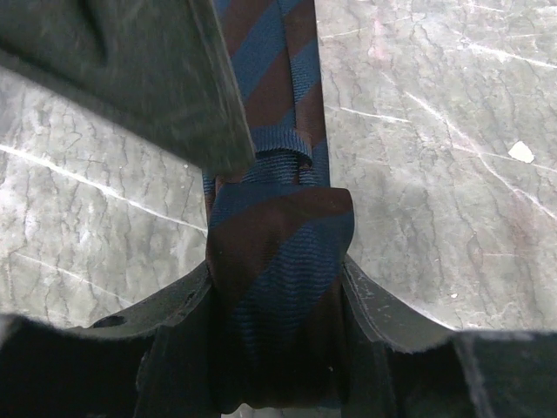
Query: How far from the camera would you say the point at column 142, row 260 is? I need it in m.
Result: 0.167
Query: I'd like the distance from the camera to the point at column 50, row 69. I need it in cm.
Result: 7.6
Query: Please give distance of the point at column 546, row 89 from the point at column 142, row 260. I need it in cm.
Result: 19.6
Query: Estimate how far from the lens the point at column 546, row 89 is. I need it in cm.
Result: 16.0
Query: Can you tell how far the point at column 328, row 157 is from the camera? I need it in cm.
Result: 16.5
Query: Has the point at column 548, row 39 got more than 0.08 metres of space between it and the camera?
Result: yes
